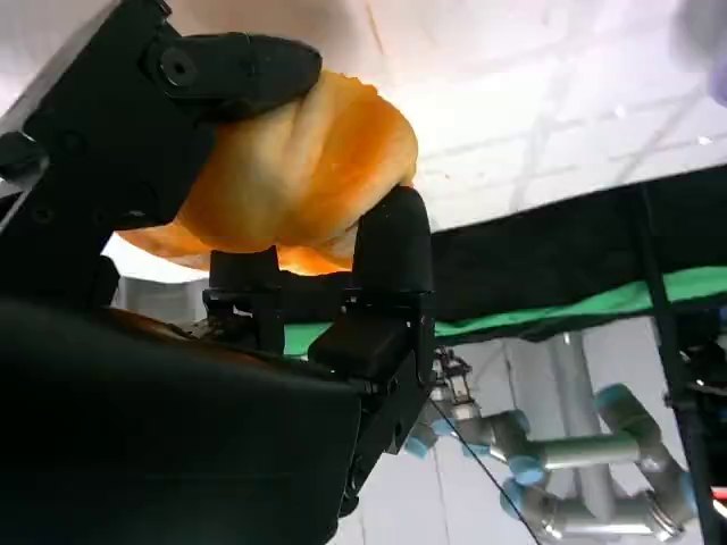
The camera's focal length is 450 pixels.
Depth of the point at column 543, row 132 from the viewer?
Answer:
approximately 0.30 metres
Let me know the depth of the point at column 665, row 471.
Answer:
approximately 1.37 metres
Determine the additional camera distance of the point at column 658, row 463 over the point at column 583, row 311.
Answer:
approximately 0.48 metres
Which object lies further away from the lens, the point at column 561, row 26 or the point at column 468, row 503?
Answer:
the point at column 468, row 503
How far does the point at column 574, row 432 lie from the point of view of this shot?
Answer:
approximately 1.56 metres
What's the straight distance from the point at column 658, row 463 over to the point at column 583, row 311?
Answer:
approximately 0.82 metres
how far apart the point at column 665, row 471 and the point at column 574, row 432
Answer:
approximately 0.28 metres
